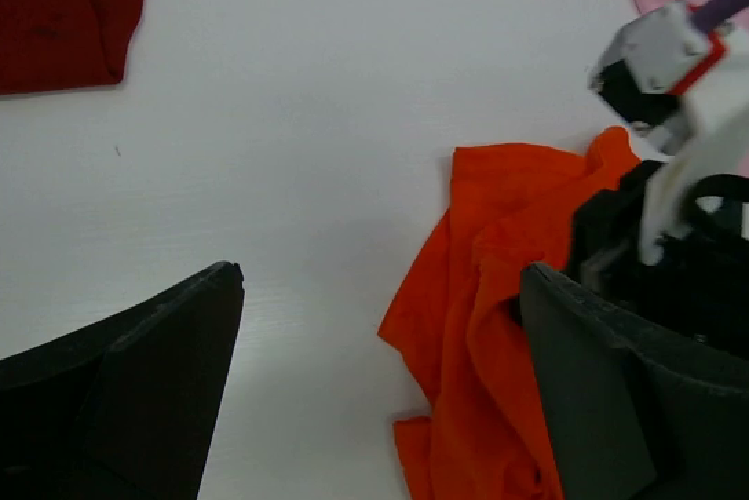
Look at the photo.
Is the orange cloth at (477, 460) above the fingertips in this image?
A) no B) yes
A

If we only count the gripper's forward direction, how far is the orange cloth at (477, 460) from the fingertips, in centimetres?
0.6 cm.

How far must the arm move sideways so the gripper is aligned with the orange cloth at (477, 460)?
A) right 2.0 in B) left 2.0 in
A

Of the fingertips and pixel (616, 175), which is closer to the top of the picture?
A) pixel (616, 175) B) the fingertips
A

